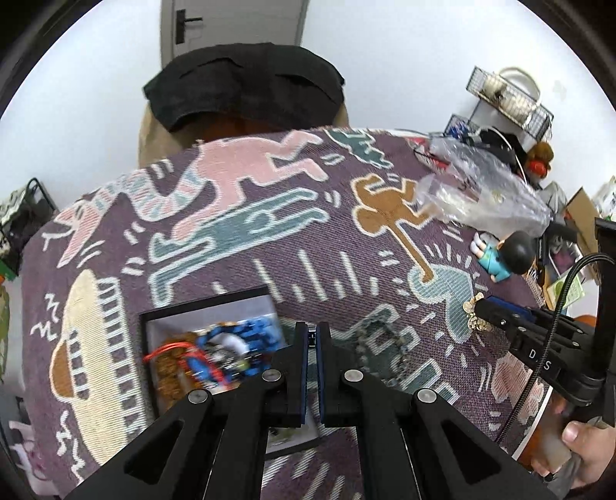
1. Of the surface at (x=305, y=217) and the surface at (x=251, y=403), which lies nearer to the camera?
the surface at (x=251, y=403)
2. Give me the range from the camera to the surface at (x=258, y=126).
0.488 m
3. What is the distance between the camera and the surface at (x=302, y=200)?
0.298 m
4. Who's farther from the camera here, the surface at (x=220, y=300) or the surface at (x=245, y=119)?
the surface at (x=245, y=119)
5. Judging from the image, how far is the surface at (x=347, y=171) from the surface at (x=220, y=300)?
0.287 m
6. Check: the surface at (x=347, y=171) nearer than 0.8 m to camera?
yes
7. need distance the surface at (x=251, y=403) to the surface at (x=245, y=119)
0.607 m
